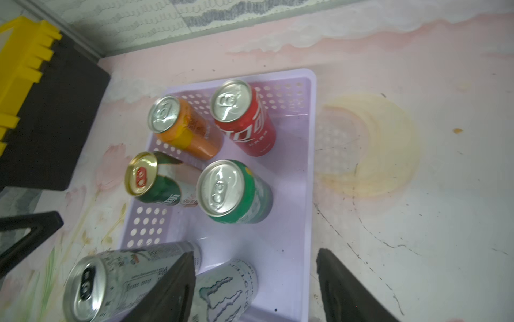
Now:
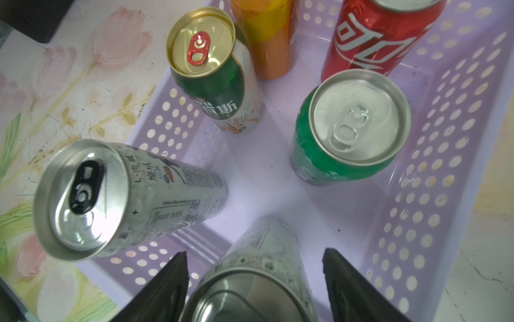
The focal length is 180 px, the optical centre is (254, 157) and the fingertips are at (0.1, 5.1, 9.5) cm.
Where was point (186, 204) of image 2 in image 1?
[153, 273]
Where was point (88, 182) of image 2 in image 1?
[88, 280]
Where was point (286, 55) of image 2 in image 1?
[209, 143]
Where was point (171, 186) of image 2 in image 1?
[136, 265]
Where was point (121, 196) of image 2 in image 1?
[103, 281]
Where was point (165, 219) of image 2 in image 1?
[136, 287]
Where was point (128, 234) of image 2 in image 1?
[111, 302]
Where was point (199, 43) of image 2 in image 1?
[140, 174]
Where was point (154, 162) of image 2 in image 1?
[123, 255]
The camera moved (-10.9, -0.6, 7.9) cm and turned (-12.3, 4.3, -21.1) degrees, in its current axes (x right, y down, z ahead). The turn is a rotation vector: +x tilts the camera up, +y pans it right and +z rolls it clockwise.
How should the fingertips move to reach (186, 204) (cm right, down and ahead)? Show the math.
In image 1: (153, 273)
Lens distortion: small
Corrected for the turn = (153, 273) rotated by (12.3, -4.3, 21.1) degrees = (117, 186)
Parallax in x = 117 - 186 = -69 px
Pixels from centre = 117 - 254 = -137 px
Depth = (focal length * move right - pixels from centre * move ahead) / parallax = (180 * (-10.9) - (-137) * 7.9) / (-69) = (-1962 - (-1082.3)) / (-69) = -879.7 / (-69) = 12.7 cm
Right of the camera ~ -4.9 cm
Down from the camera ~ 3.1 cm
From the fingertips = (right, down, depth) - fingertips = (-4.9, 3.1, 12.7) - (0.1, 5.1, 9.5) = (-5.0, -2.0, 3.2) cm
Between the fingers? no
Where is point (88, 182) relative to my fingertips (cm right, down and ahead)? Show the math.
In image 1: (88, 280)
Lens distortion: small
Corrected for the turn = (88, 280) rotated by (12.3, -4.3, 21.1) degrees = (49, 171)
Parallax in x = 49 - 88 = -39 px
Pixels from centre = 49 - 254 = -205 px
Depth = (focal length * move right - pixels from centre * move ahead) / parallax = (180 * (-10.9) - (-205) * 7.9) / (-39) = (-1962 - (-1619.5)) / (-39) = -342.5 / (-39) = 8.8 cm
Right of the camera = (x - centre x) * depth / focal length = (88 - 254) * 8.8 / 180 = -8.1 cm
Down from the camera = (y - centre y) * depth / focal length = (182 - 157) * 8.8 / 180 = 1.2 cm
From the fingertips = (right, down, depth) - fingertips = (-8.1, 1.2, 8.8) - (0.1, 5.1, 9.5) = (-8.2, -3.9, -0.7) cm
Between the fingers? no
